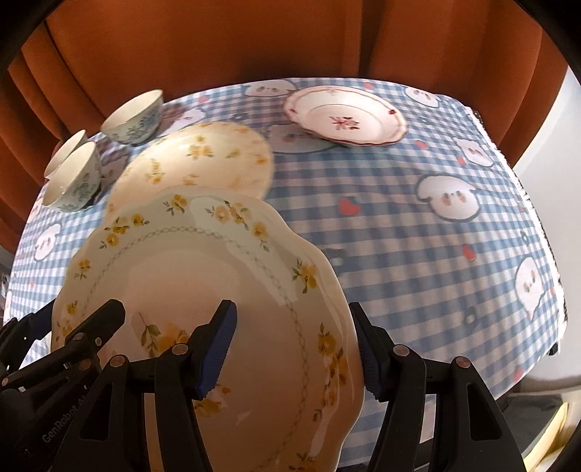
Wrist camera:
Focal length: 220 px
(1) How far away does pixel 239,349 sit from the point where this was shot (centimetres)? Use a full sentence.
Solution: Pixel 239,349 is at a depth of 11.1cm.
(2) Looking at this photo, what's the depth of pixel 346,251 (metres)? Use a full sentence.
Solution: From the viewpoint of this photo, pixel 346,251 is 0.200m away.
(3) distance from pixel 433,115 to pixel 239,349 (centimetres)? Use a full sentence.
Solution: The real-world distance between pixel 433,115 and pixel 239,349 is approximately 50.4cm.
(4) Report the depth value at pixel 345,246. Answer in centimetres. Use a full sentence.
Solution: From the viewpoint of this photo, pixel 345,246 is 20.2cm away.
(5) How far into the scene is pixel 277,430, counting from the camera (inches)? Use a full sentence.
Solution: The distance from the camera to pixel 277,430 is 3.4in.
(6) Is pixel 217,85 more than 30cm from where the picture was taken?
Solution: yes
